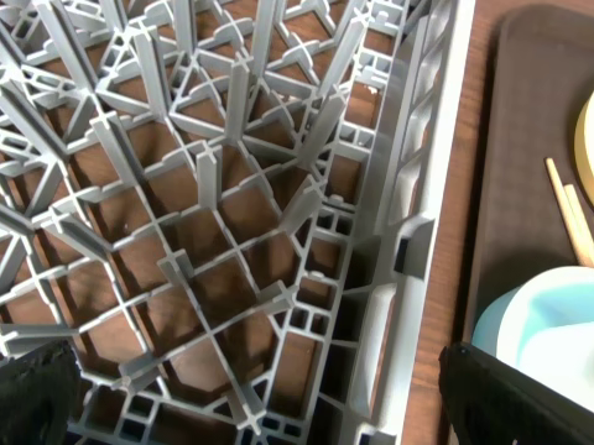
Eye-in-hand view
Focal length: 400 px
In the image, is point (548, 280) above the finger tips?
yes
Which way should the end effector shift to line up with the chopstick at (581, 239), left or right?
right
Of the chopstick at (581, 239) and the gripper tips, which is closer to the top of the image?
the chopstick at (581, 239)
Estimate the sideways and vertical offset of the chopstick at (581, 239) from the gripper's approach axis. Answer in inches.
9.5 in to the right and 2.7 in down
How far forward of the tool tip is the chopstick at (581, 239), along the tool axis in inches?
roughly 7.4 in
